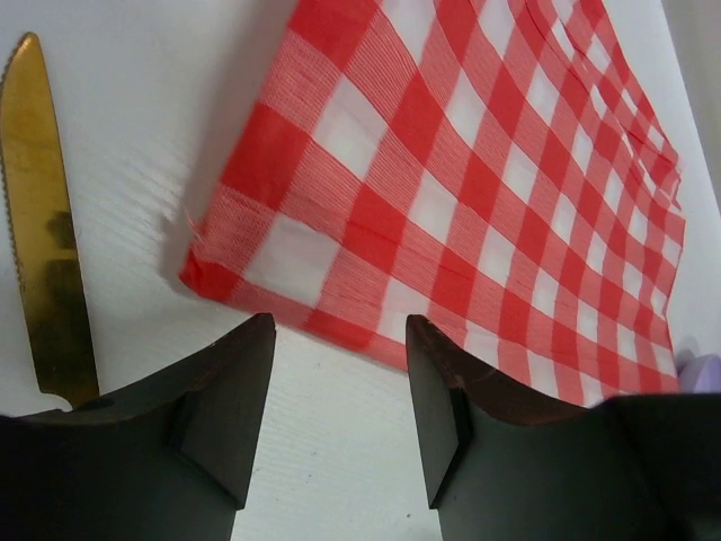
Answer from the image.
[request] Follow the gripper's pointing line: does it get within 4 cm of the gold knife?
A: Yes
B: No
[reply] B: No
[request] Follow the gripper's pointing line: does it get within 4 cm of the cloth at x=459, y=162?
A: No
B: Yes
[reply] A: No
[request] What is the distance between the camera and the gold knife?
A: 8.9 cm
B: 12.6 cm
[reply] B: 12.6 cm
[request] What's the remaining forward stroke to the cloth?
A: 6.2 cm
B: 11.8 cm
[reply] B: 11.8 cm
